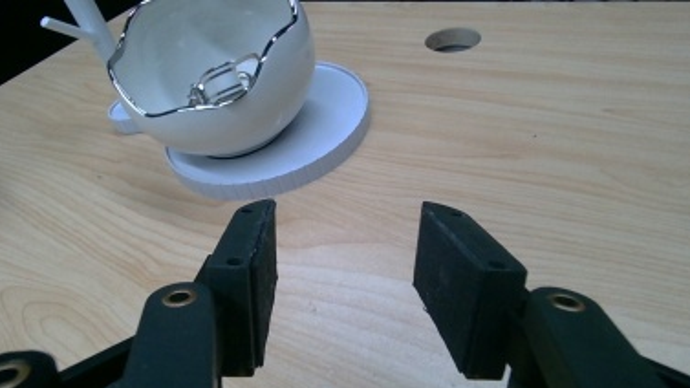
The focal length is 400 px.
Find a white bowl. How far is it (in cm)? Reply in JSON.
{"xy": [211, 64], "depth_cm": 32.8}
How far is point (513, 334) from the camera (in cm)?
7.4
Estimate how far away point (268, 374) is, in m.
0.19
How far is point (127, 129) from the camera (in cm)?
36.9
